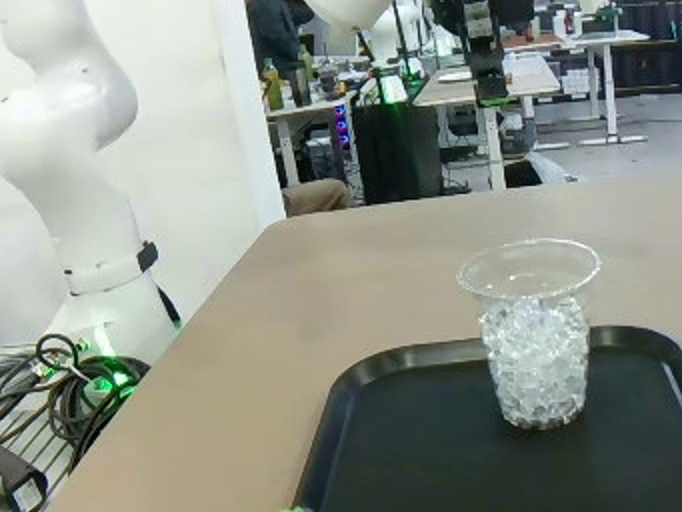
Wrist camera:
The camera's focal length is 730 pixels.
Input: The spot at pixel (325, 485) — depth? A rough figure will do.
Output: roughly 44 centimeters
Input: How far apart are the spot at pixel (649, 183) and the spot at pixel (331, 103) in real space, point to point? A rough figure will do.
Output: roughly 236 centimeters
Input: For the spot at pixel (621, 469) and the spot at pixel (649, 183), whose distance to the camera is larger?
Output: the spot at pixel (649, 183)
Input: What's farther from the viewpoint: the spot at pixel (79, 333) or the spot at pixel (149, 125)?
Output: the spot at pixel (149, 125)
Input: Is it the spot at pixel (331, 103) or the spot at pixel (71, 149) that's farther from the camera?
Output: the spot at pixel (331, 103)
Input: The spot at pixel (621, 469) to the spot at pixel (71, 149), how far? A rough figure will do.
Output: roughly 67 centimeters
